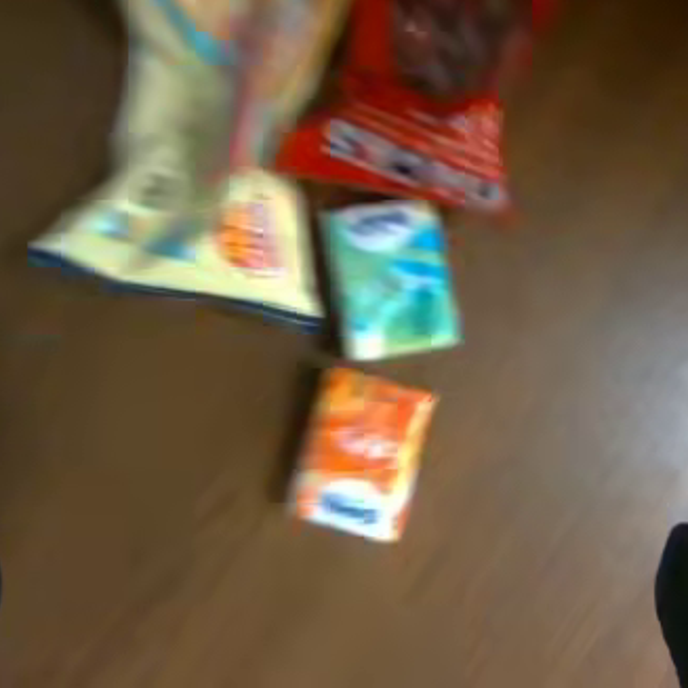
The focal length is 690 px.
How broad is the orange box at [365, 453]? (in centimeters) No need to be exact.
6
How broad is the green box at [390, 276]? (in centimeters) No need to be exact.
6
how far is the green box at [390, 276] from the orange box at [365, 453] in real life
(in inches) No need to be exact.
3
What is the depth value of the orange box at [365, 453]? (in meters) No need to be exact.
0.33
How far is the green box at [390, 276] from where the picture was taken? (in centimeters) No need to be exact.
33
